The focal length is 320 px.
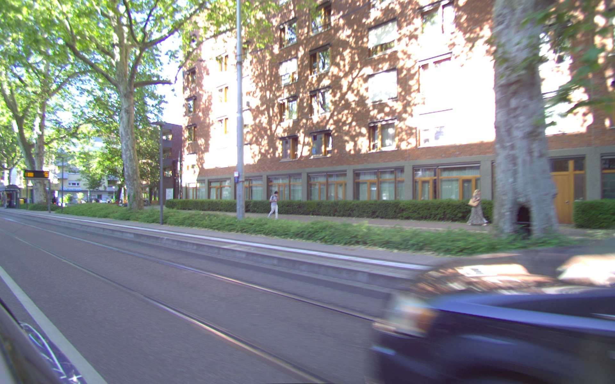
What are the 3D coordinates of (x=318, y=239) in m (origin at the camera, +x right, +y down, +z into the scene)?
(0.42, 1.26, 8.60)

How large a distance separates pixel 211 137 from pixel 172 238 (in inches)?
975

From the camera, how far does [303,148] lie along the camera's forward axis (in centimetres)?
2450

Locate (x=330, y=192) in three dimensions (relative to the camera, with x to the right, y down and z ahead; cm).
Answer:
(201, 10, 2344)

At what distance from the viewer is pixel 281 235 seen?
948cm

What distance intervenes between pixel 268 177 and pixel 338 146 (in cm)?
739

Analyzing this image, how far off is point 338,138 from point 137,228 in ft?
46.0

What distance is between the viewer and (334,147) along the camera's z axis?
2262 centimetres

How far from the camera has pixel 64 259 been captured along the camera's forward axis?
818 cm

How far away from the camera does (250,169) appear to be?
28598 millimetres

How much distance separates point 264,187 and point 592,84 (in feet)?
78.0

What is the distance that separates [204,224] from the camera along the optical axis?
12682mm

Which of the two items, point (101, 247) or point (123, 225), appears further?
point (123, 225)

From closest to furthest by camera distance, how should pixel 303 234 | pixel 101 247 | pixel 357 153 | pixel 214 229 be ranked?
pixel 303 234, pixel 101 247, pixel 214 229, pixel 357 153

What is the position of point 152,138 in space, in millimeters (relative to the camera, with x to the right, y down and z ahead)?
(-22203, -7582, 47214)

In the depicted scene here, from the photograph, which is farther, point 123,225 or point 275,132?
point 275,132

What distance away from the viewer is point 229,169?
100 ft

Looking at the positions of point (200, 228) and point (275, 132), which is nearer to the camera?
point (200, 228)

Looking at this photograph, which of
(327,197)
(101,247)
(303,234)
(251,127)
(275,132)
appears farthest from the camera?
(251,127)

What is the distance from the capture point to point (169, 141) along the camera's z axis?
5433cm

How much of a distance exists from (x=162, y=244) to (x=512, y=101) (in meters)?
9.32

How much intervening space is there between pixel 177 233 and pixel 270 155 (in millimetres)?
16411

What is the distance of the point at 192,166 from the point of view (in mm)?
34865
